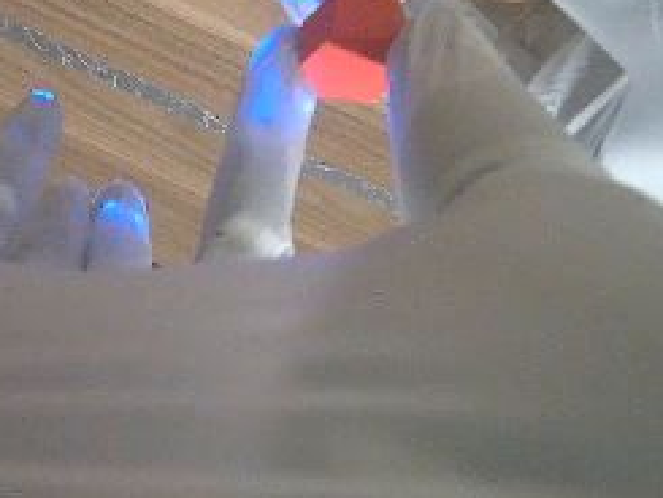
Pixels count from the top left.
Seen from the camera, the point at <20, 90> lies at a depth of 37.9 centimeters.
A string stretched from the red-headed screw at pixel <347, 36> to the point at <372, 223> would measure 32.9 centimeters.
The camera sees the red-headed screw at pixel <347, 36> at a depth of 14.3 centimeters.
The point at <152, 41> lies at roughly 32.9 centimeters from the camera.
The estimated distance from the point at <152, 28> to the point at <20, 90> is 13.2 centimeters.
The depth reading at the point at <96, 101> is 38.1 centimeters.
